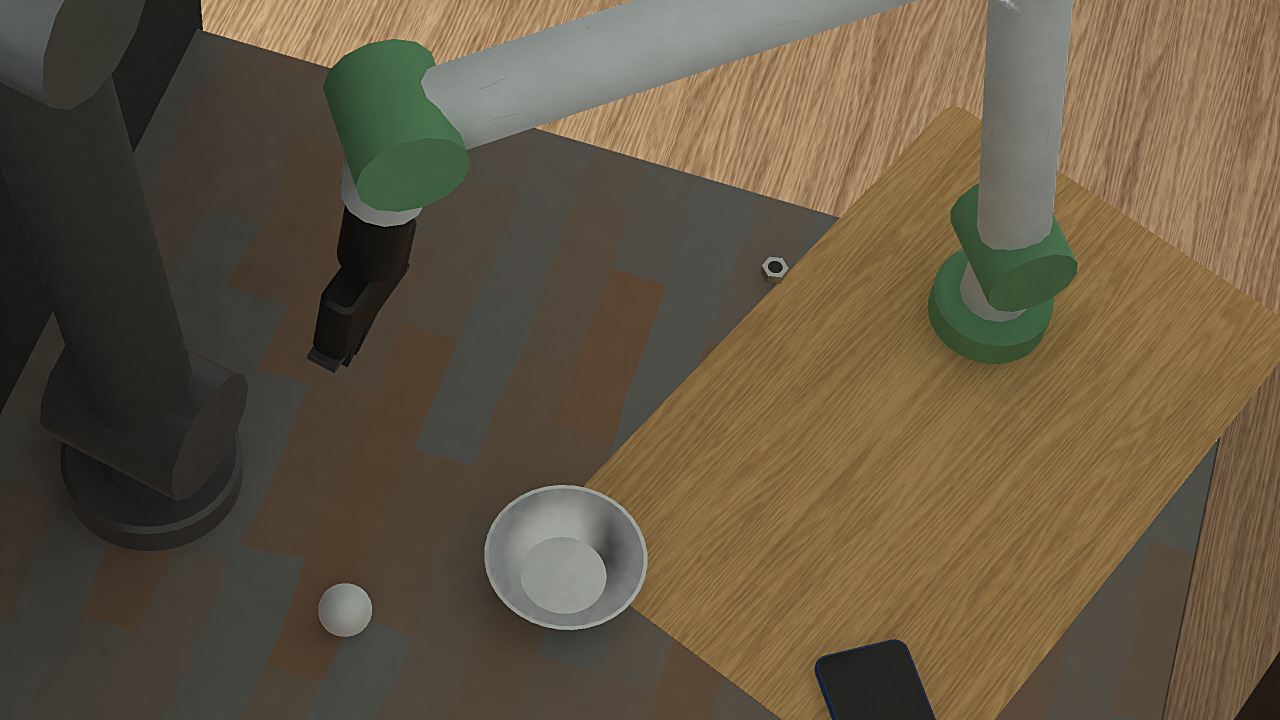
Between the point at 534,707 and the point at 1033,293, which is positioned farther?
the point at 1033,293

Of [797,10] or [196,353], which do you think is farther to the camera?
[196,353]

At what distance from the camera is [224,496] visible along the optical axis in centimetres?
199.4

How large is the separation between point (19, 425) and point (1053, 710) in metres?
0.824

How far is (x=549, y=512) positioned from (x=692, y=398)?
166 mm

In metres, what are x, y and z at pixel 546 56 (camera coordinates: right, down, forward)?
(-0.060, -0.194, 1.688)

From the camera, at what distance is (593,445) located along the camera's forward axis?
2.085m

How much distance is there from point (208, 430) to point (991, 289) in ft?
2.014

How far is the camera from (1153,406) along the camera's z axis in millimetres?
2152

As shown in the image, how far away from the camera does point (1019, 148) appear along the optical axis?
1.927 m

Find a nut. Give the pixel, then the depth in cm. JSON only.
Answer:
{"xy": [774, 264], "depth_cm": 218.7}

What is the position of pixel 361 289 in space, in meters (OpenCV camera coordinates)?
(-0.191, -0.048, 1.808)

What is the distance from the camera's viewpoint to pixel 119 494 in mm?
1984

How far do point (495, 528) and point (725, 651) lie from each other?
0.197 meters

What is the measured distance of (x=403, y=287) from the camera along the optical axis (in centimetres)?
214.8

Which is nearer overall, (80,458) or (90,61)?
(90,61)

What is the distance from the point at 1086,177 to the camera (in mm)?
3209

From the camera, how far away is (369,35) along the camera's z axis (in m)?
3.225
